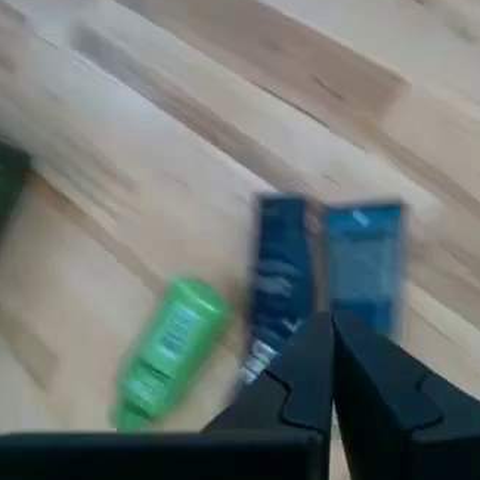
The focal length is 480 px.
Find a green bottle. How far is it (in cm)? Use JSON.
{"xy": [185, 328], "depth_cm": 27.0}
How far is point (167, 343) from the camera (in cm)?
27.3
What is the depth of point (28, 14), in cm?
35.5
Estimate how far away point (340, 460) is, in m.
0.264
